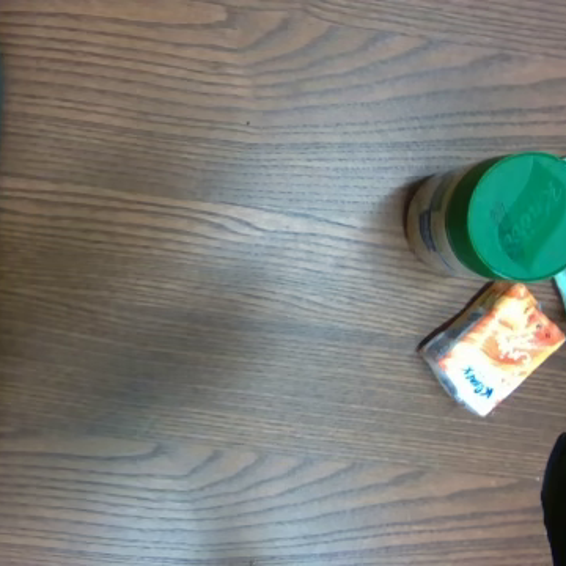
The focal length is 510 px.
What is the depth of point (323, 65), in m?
0.325
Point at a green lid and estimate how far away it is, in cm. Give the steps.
Pixel: (518, 209)
Opposite edges: (518, 154), (518, 280)
Apparent size = 280 - 154 = 126 px
Real size ≈ 5.9 cm
Depth = focal length × real size / apparent size = 510 × 5.9 / 126 = 23.9 cm
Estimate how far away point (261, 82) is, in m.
0.324
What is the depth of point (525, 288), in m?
0.319
